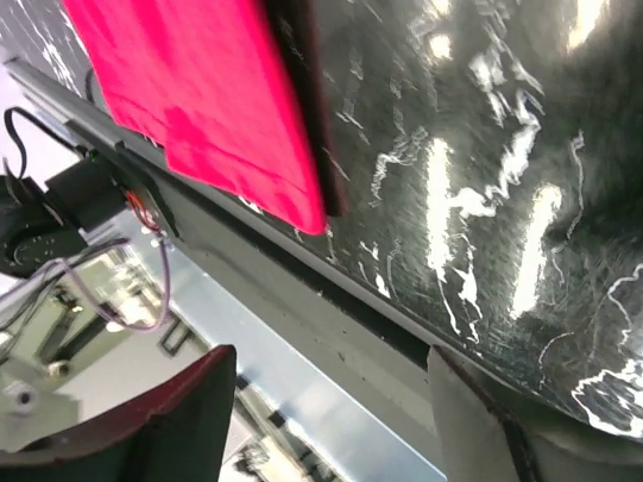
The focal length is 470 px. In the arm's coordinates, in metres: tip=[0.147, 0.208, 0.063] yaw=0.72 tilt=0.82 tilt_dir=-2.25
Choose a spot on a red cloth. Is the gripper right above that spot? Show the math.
Red cloth: at (193, 76)
Spot straight below the gripper: (441, 254)
Offset right in the picture: about -0.138 m
Offset up in the picture: about 0.013 m
Picture right, in the arm's axes = (cos(yaw), sin(yaw)) = (cos(0.72), sin(0.72)) = (0.752, 0.659)
Picture up, in the arm's axes = (-sin(yaw), cos(yaw)) = (-0.659, 0.752)
Move = offset right * picture right + offset up * picture up = -0.138 * (0.752, 0.659) + 0.013 * (-0.659, 0.752) = (-0.112, -0.081) m
New position = tip + move = (0.147, 0.208) + (-0.112, -0.081) = (0.035, 0.127) m
Length of the move = sqrt((-0.112)^2 + (-0.081)^2) = 0.138 m
Lined up (within 0.02 m)? 0.138 >= 0.02, so no
